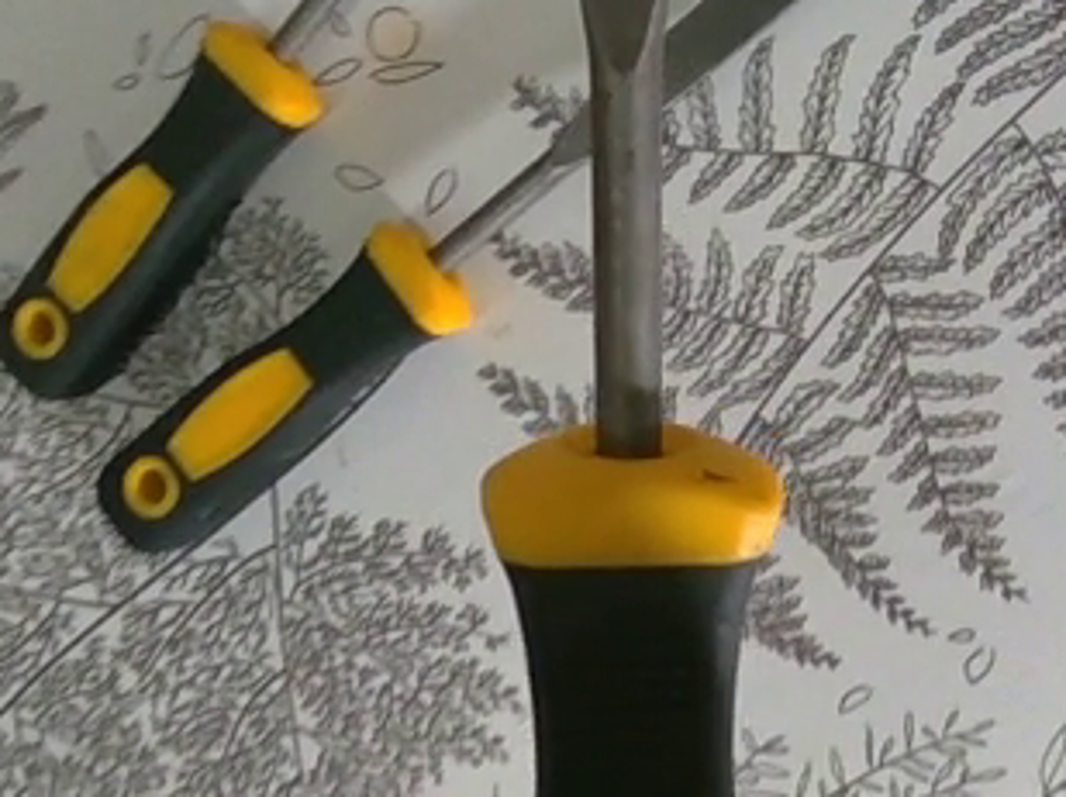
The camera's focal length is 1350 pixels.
**Question:** Jaw opening for the black-and-yellow-handled file located at x=257, y=415?
**Answer:** about 15mm

**Question:** what is distance of the black-and-yellow-handled file located at x=257, y=415 to the camera
**Answer:** about 180mm

